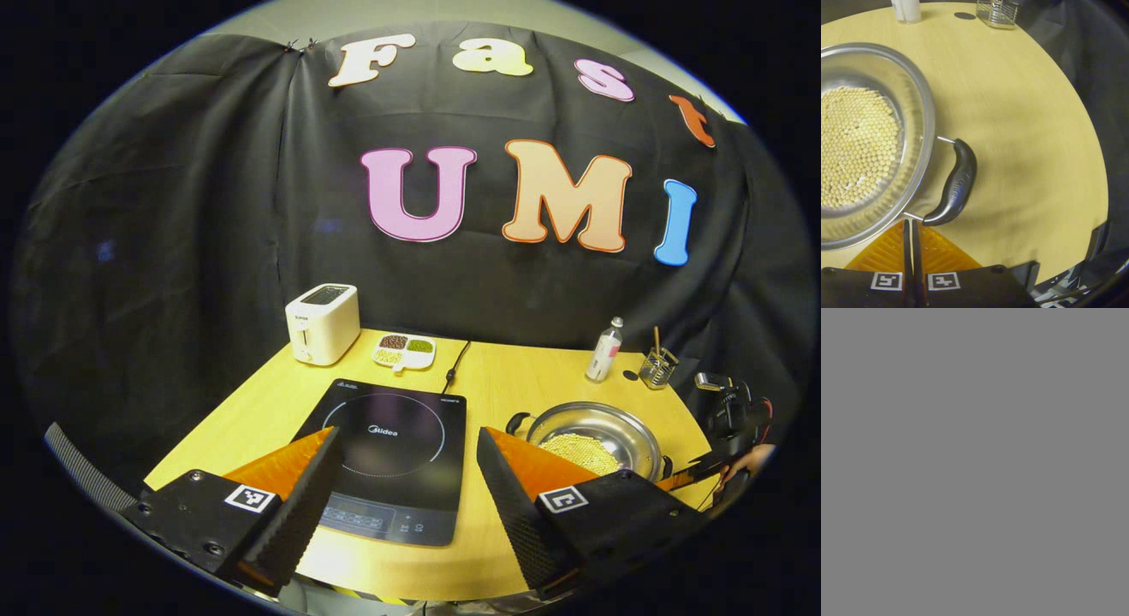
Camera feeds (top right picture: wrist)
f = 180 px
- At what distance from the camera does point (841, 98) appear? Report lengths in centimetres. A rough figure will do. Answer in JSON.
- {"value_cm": 20}
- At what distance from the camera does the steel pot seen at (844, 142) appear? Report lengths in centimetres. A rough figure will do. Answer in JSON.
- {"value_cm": 18}
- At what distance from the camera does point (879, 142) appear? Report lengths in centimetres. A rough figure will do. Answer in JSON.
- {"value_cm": 20}
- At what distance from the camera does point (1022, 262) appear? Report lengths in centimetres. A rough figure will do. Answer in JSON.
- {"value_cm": 20}
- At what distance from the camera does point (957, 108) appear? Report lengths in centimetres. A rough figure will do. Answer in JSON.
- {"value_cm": 24}
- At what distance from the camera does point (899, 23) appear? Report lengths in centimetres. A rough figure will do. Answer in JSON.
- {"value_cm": 29}
